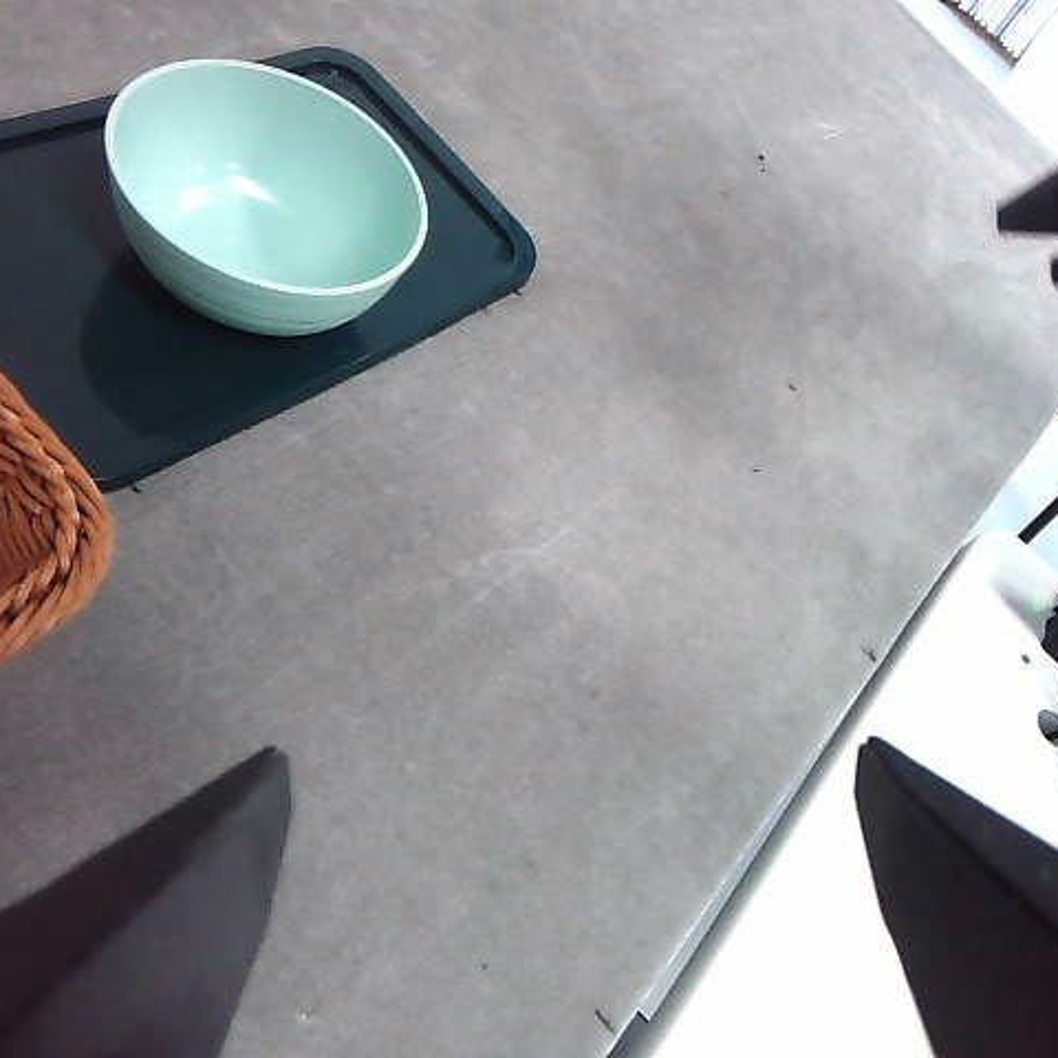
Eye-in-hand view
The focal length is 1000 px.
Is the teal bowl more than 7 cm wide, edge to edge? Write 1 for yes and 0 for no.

1

